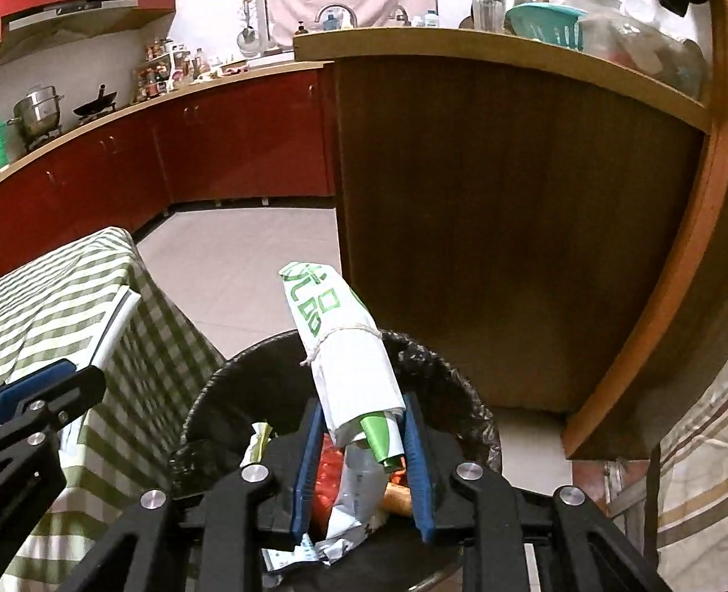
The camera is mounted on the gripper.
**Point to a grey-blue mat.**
grey-blue mat not visible

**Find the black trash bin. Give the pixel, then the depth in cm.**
(444, 377), 25.3 cm

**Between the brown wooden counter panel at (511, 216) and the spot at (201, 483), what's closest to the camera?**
spot at (201, 483)

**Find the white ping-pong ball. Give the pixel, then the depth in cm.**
white ping-pong ball not found

